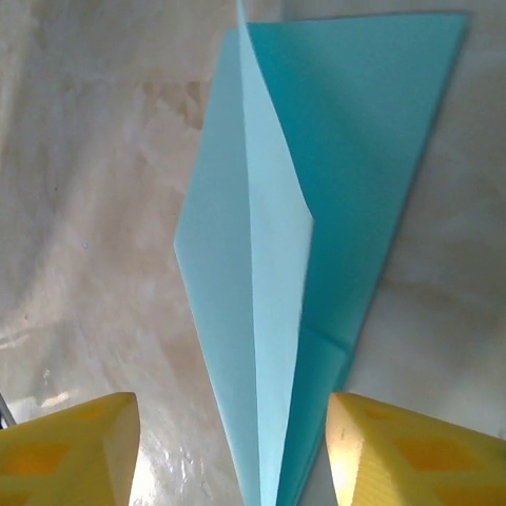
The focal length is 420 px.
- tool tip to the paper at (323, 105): 10 cm
